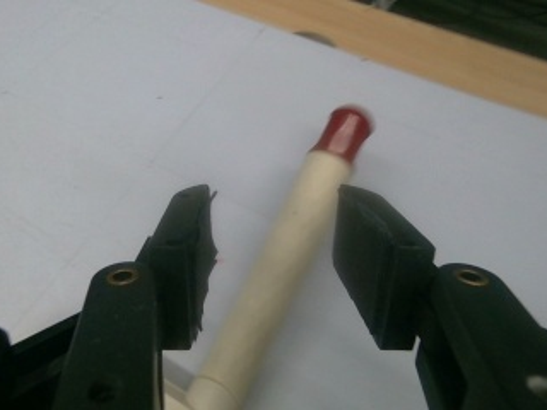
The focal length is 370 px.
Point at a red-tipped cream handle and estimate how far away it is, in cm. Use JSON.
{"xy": [221, 385], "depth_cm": 14.3}
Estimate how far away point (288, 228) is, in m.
0.177
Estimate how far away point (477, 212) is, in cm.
20.5
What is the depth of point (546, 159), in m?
0.224
